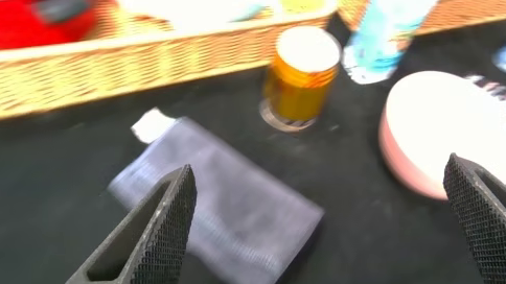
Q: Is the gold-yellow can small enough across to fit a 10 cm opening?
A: Yes.
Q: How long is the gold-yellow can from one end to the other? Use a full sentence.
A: Measured along its longest side, the gold-yellow can is about 10.9 cm.
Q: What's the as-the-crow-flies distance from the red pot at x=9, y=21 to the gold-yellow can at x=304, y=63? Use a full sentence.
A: The distance of the red pot at x=9, y=21 from the gold-yellow can at x=304, y=63 is about 26.4 cm.
